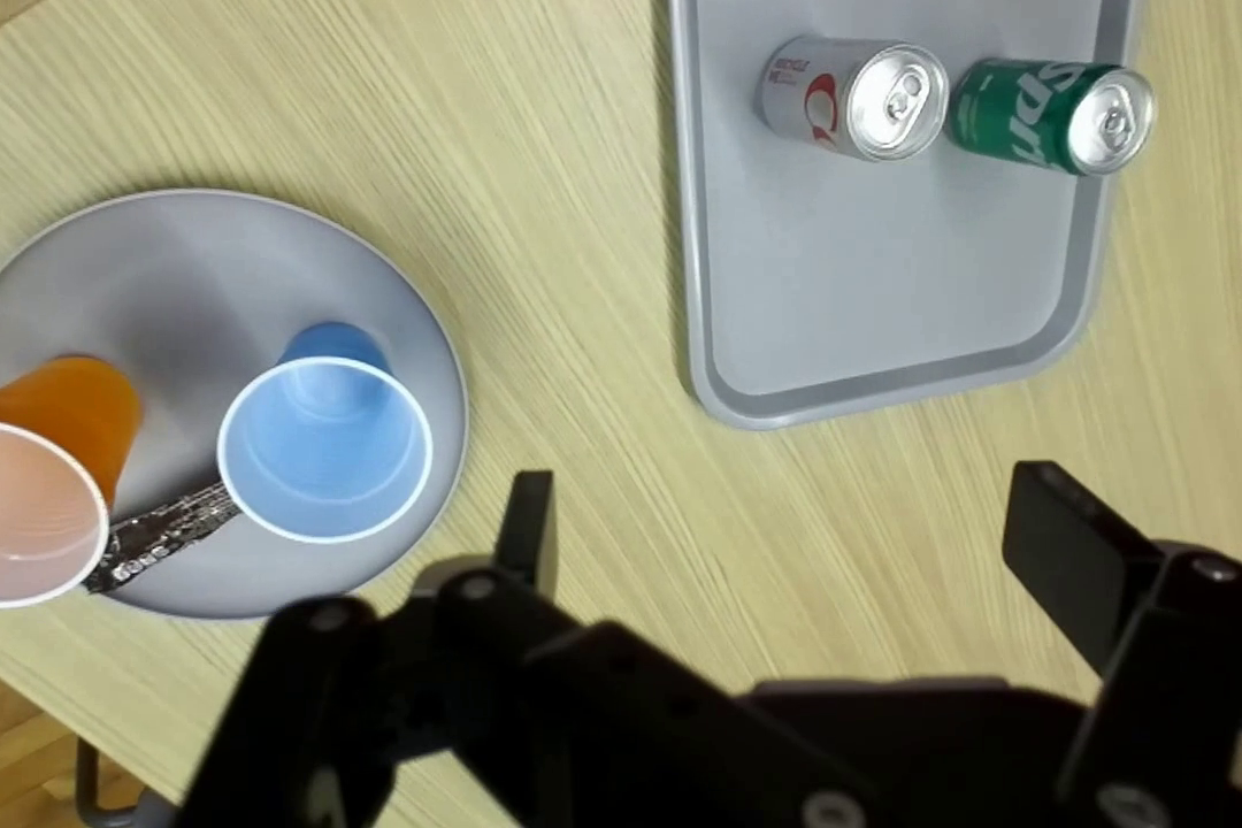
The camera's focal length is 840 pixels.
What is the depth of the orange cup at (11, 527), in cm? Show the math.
Physical span ~ 10.2 cm
Edge pixels: (11, 382), (11, 606)
Span in the image = 606 - 382 = 224 px
Distance from the camera = focal length * physical span / span in the image = 840 * 10.2 / 224 = 38.2 cm
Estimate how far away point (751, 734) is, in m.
0.078
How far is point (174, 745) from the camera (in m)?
0.564
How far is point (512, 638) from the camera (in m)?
0.100
